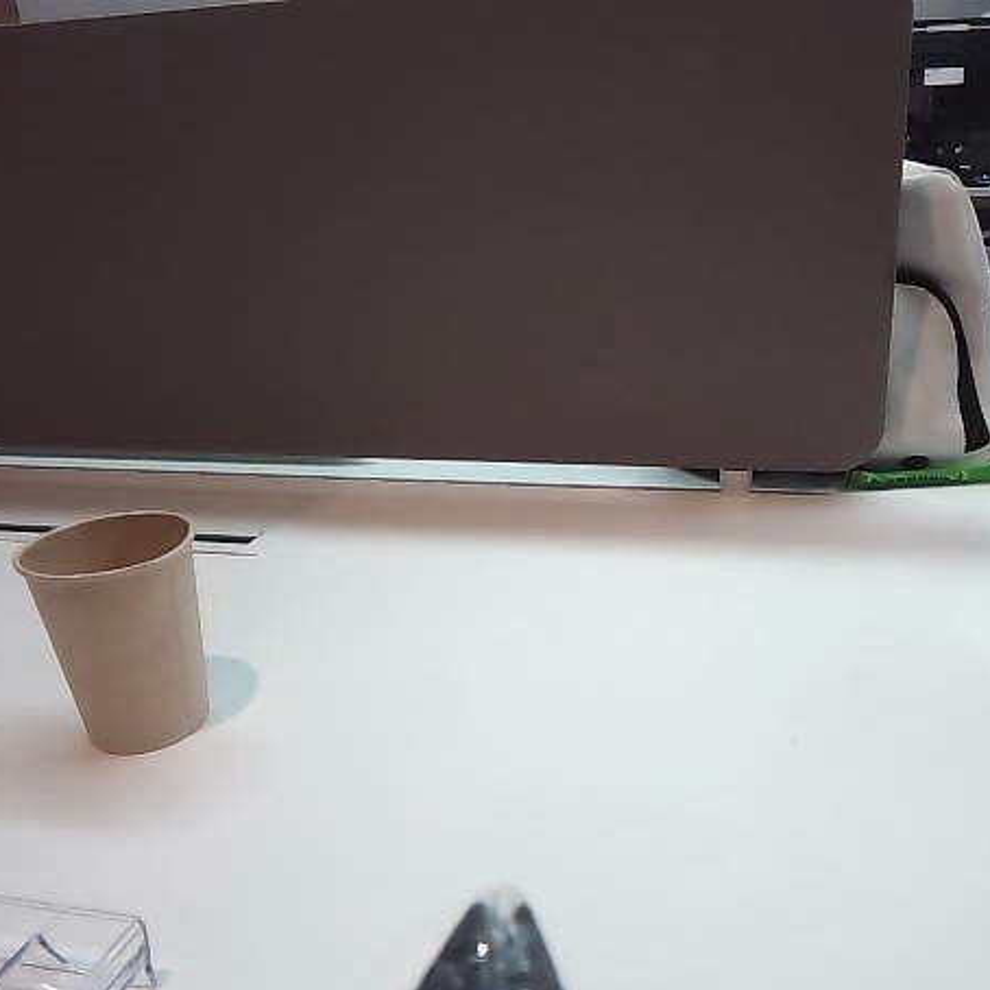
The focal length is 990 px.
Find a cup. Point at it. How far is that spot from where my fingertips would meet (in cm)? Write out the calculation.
Where the fingertips would meet: pixel (499, 906), depth ≈ 9.6 cm
Cup: pixel (112, 583), depth ≈ 40.7 cm
Forward = object depth - fingertip depth = 40.7 - 9.6 = 31.1 cm
Right of the fingertips ≈ -18.7 cm
Down from the fingertips ≈ -1.1 cm
Distance = √(forward² + right² + down²) = √(31.1² + (-18.7)² + (-1.1)²) = 36.3 cm
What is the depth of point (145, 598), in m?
0.419
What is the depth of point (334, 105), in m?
0.669
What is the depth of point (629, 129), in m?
0.633
